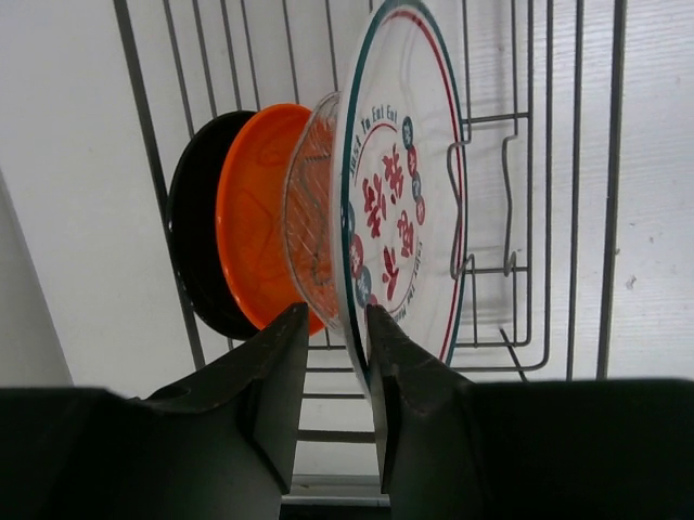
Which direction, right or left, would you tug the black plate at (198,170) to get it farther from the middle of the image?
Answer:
left
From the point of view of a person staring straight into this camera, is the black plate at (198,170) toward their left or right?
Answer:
right
